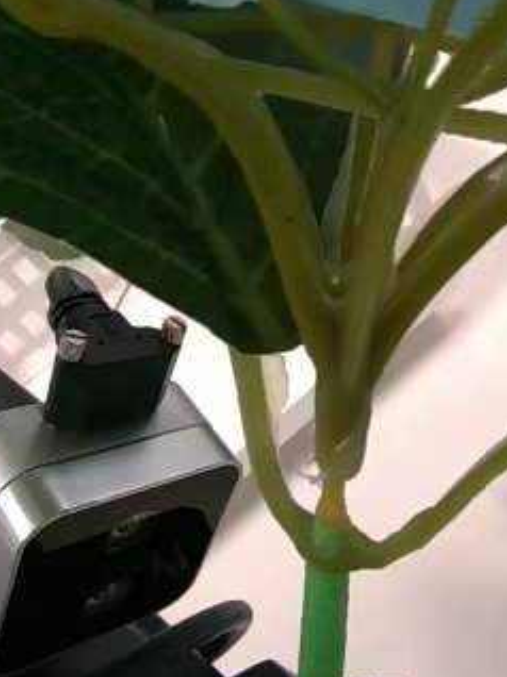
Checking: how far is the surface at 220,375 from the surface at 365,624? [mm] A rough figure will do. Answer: Around 209 millimetres.
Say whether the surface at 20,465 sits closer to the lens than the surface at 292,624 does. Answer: yes
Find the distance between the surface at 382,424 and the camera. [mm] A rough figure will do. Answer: 527 millimetres from the camera.
